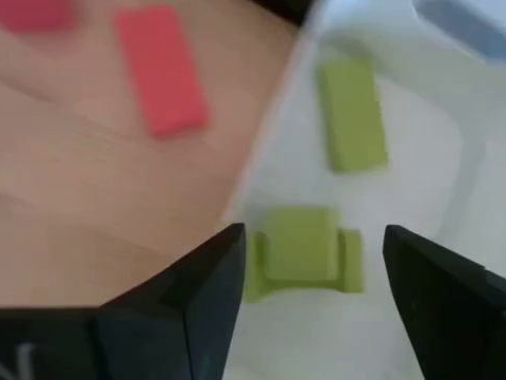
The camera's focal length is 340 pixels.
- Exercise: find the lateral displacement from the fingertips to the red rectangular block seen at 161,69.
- 7.3 cm left.
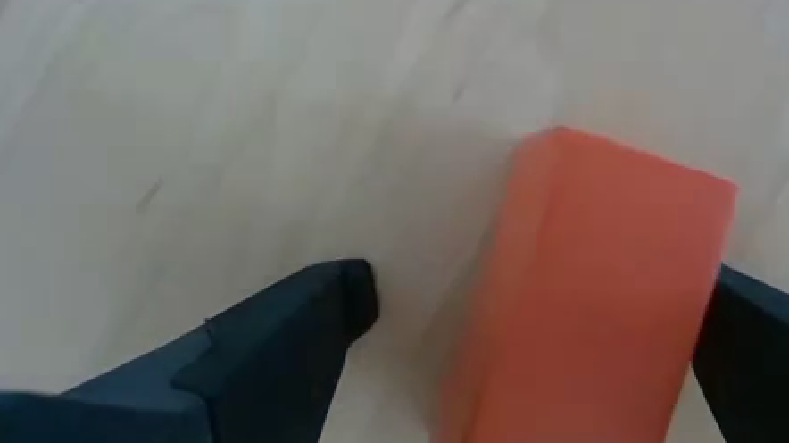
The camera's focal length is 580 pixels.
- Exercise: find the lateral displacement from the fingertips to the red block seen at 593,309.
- 1.1 cm right.
